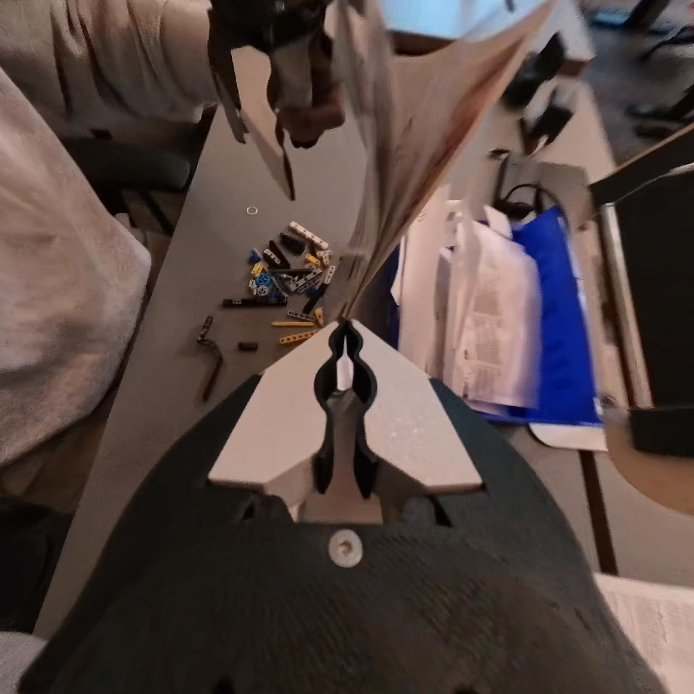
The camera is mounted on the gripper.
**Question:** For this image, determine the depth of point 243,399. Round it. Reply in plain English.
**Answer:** Measured from the camera, point 243,399 is 0.09 meters away.

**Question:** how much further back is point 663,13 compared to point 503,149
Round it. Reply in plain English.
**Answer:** Taking point 503,149 as the reference, point 663,13 is farther away by 1.64 meters.

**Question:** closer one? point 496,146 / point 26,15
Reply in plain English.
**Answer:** Out of point 496,146 and point 26,15, closest to the camera is point 26,15.

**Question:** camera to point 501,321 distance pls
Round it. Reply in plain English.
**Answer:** Seen from the camera, point 501,321 lies at a depth of 0.33 meters.

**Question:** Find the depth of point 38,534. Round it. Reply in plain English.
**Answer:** Point 38,534 appears at a camera distance of 0.30 meters.

